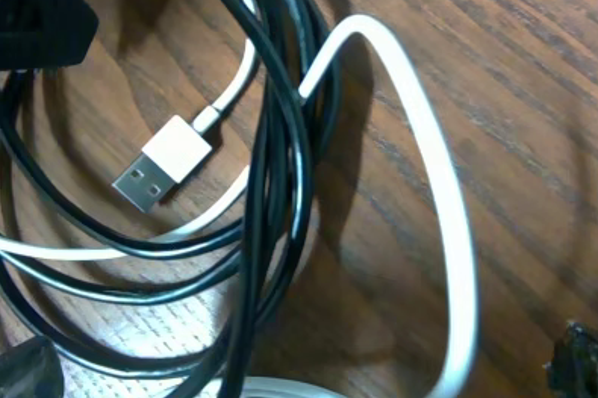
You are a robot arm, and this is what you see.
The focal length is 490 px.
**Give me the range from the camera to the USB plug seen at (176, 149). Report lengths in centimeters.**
13.8

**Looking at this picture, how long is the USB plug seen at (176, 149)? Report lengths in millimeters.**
28

